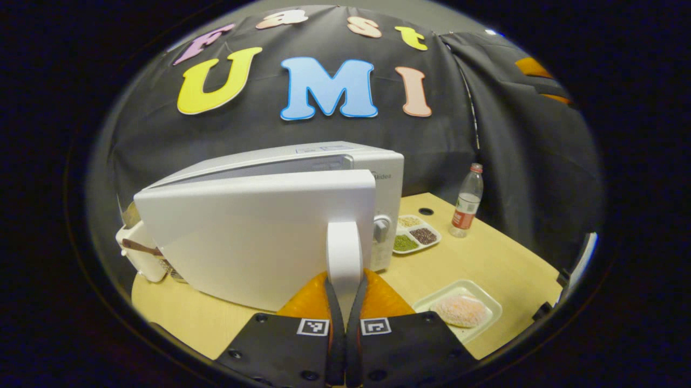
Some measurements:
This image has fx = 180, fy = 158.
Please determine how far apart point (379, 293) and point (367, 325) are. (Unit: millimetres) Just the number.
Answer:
35
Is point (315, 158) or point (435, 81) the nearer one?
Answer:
point (315, 158)
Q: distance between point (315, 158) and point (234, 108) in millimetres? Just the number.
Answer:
493
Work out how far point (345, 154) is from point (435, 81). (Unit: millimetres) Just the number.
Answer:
869
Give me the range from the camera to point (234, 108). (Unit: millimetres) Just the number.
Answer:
422
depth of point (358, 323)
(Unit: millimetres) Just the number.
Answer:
65
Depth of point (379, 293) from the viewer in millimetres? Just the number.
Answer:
92
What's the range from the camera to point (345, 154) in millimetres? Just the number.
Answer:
217
